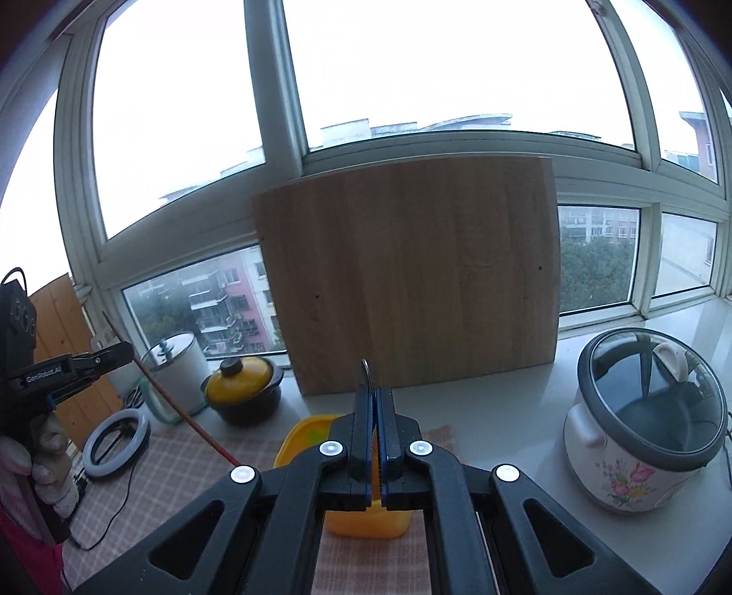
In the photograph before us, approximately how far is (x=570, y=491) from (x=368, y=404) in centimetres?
38.1

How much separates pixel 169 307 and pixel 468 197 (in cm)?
81.0

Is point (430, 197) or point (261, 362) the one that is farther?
point (261, 362)

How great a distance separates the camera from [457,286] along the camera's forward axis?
47.2 cm

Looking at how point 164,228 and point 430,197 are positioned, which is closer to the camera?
point 430,197

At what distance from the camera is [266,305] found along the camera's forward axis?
666 mm

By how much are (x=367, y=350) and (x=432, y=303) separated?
0.149 meters

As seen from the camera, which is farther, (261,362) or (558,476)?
(261,362)

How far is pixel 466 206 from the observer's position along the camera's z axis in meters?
0.423

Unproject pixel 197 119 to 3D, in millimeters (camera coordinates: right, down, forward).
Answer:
(-380, -444, 424)

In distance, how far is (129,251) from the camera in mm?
525

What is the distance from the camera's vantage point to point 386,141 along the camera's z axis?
0.459 meters

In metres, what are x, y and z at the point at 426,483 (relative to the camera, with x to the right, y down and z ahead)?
(0.017, 0.047, 0.069)

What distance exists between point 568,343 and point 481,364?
25.0 centimetres

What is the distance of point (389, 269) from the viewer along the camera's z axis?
47.2 cm

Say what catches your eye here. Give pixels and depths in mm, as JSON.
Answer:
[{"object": "wooden board", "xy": [412, 275], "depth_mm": 471}, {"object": "yellow holder", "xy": [311, 435], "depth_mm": 316}]

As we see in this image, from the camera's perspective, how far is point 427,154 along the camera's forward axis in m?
0.456

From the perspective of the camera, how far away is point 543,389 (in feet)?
1.479
